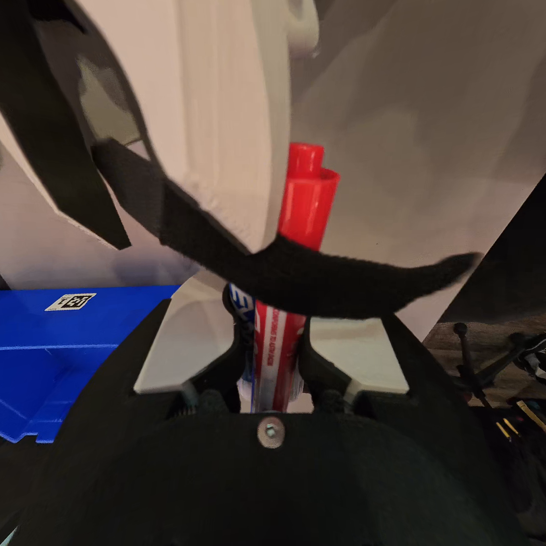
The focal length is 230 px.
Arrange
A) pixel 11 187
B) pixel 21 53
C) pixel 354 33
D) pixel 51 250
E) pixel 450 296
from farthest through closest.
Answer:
1. pixel 450 296
2. pixel 51 250
3. pixel 11 187
4. pixel 354 33
5. pixel 21 53

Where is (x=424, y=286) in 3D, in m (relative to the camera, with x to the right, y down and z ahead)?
(0.040, 0.003, 0.061)

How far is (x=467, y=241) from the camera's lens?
0.825 ft

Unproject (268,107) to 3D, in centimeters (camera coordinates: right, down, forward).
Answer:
(-0.1, -2.5, 3.4)

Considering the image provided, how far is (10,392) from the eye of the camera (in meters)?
0.32

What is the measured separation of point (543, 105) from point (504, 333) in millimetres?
1785

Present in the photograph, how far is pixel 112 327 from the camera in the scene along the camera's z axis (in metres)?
0.22

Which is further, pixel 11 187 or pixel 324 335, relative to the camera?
pixel 11 187

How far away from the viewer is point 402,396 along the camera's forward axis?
0.201ft

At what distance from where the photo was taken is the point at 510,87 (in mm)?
176

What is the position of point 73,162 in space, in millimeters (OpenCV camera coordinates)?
(-61, -34, 71)

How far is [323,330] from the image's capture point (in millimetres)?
78

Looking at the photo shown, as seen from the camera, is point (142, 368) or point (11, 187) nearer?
point (142, 368)

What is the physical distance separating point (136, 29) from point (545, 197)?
0.39m

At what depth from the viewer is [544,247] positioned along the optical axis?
0.28 m

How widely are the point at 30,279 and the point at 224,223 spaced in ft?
1.27

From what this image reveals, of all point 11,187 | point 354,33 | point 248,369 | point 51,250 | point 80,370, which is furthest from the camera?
point 80,370

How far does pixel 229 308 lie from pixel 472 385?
74.81 inches

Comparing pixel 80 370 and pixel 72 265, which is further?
pixel 80 370

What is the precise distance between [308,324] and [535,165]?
0.928ft

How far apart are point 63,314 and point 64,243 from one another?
0.263 ft

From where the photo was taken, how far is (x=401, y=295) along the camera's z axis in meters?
0.06

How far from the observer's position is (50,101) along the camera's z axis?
63 mm
